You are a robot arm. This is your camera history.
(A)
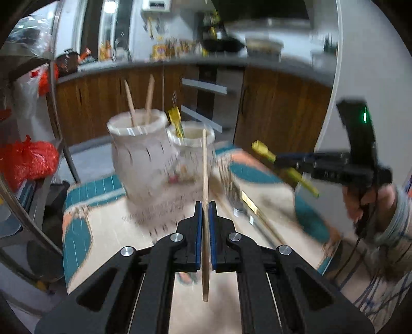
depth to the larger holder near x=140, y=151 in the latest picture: 0.183 m
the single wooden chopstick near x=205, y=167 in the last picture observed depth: 0.158 m
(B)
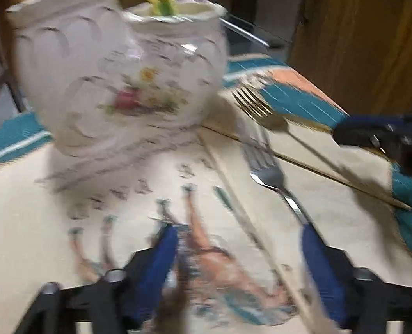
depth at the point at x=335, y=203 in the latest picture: 0.154 m
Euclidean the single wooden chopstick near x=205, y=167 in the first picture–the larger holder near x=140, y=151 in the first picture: 0.085 m
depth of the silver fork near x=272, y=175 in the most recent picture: 0.173 m
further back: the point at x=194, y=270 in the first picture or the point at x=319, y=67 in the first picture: the point at x=319, y=67 in the first picture
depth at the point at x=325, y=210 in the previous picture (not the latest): 0.376 m
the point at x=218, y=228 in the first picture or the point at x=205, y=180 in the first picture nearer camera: the point at x=218, y=228 in the first picture
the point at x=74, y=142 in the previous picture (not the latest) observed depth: 1.174 m
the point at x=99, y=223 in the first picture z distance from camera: 0.197 m
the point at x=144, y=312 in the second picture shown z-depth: 0.068 m
